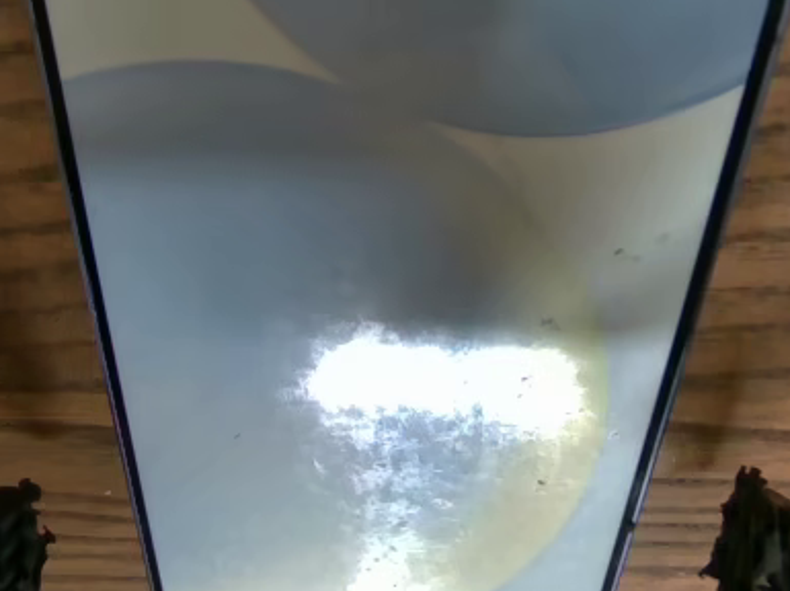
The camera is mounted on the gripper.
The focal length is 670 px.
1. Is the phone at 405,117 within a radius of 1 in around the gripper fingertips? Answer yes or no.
no
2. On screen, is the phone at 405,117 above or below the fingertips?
above
